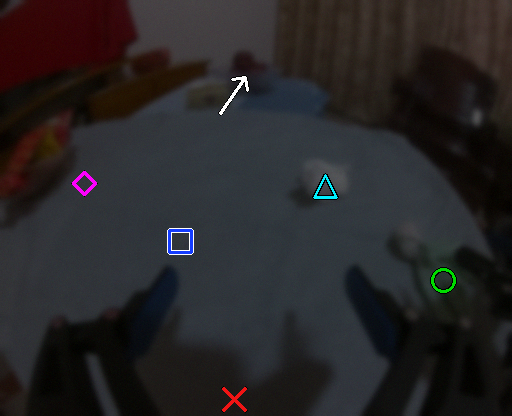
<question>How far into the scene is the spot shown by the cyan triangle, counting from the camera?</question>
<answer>~10.1in</answer>
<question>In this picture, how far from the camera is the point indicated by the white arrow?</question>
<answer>~23.2in</answer>
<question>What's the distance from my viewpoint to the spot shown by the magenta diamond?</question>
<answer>~12.7in</answer>
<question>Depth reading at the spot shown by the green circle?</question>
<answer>~6.1in</answer>
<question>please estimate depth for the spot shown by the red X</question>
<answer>~4.7in</answer>
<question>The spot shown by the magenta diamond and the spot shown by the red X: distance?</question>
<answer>~16.4in</answer>
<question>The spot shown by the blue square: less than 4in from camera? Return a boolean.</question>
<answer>false</answer>
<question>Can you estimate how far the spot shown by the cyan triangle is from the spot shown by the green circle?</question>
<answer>~7.1in</answer>
